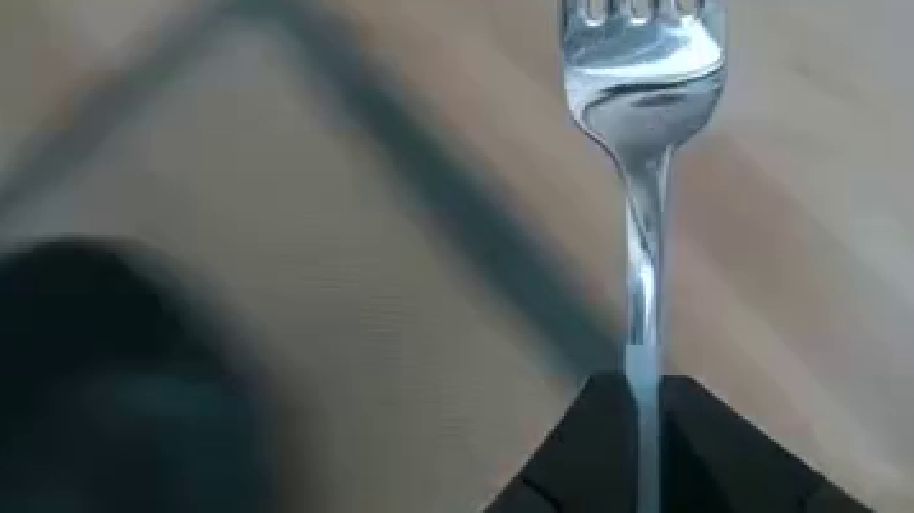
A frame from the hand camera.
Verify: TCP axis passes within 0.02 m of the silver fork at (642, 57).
nope
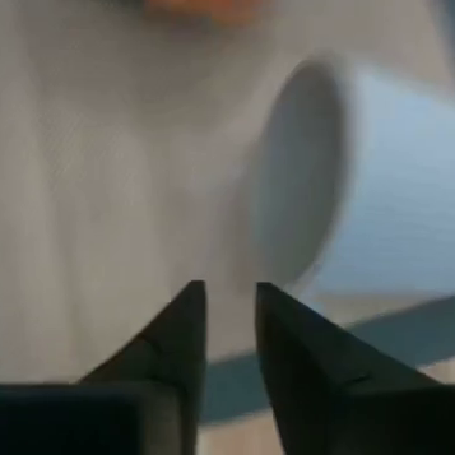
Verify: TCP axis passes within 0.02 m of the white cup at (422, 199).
nope
